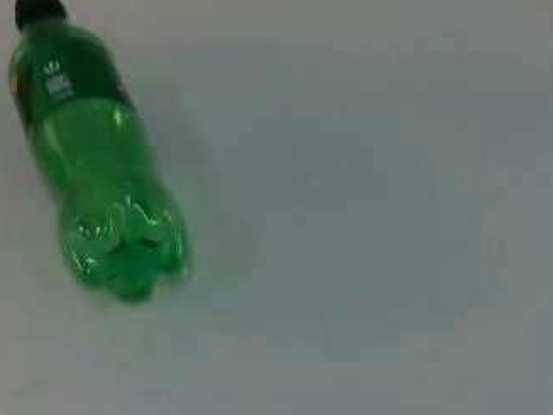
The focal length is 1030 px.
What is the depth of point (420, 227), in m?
0.556
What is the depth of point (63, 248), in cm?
51.1
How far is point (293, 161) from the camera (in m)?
0.594
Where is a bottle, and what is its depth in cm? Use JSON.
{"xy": [122, 227], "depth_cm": 50.0}
